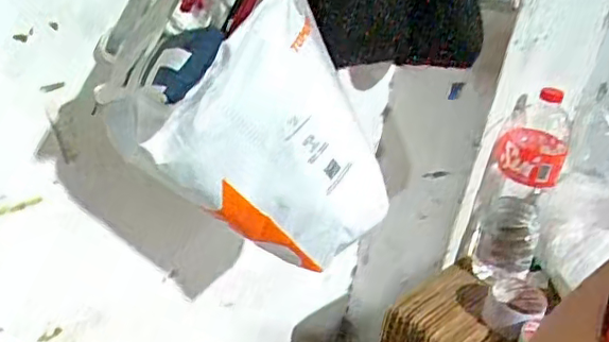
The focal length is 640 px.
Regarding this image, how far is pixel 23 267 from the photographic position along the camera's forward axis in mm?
717

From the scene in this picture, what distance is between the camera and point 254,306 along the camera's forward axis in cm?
103.2

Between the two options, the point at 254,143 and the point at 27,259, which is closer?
the point at 254,143

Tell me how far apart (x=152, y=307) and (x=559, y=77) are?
2.287 ft

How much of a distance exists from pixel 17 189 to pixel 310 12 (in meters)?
0.353

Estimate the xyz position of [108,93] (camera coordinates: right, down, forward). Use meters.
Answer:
(-0.189, -0.074, 0.615)

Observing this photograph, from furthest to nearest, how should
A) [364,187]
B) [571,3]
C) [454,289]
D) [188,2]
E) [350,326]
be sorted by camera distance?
[350,326]
[454,289]
[571,3]
[364,187]
[188,2]

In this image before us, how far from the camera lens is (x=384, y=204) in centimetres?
71.1

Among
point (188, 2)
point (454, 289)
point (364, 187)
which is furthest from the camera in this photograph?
point (454, 289)

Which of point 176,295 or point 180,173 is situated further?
point 176,295

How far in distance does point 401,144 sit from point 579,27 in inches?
13.90

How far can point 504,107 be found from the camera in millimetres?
891

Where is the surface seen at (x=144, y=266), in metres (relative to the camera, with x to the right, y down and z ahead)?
(-0.209, 0.124, 0.834)

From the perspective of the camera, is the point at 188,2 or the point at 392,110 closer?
the point at 188,2

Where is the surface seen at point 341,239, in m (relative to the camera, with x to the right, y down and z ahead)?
(0.041, 0.076, 0.706)

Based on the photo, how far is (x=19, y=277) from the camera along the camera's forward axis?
71.9 cm

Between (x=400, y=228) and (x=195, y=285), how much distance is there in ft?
1.118

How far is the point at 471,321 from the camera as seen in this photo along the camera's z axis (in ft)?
3.041

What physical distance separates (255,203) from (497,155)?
43.6 centimetres

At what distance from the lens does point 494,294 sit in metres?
0.959

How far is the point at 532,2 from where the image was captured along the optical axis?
763mm

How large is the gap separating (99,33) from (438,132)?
0.694 meters

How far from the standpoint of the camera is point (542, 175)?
906 millimetres
